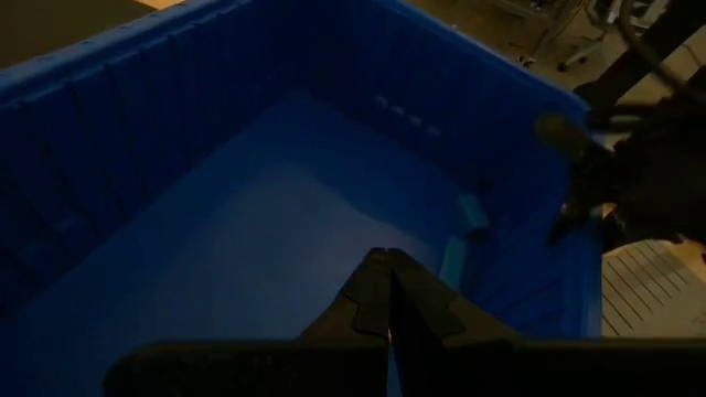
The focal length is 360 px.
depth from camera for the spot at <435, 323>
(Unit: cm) Looks like 6.2 cm.
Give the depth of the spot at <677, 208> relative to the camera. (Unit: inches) About 9.3 in.
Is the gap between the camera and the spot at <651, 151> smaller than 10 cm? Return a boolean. false
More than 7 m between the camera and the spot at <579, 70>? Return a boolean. false
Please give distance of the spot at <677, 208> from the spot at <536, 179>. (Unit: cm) Close to 12.1 cm.
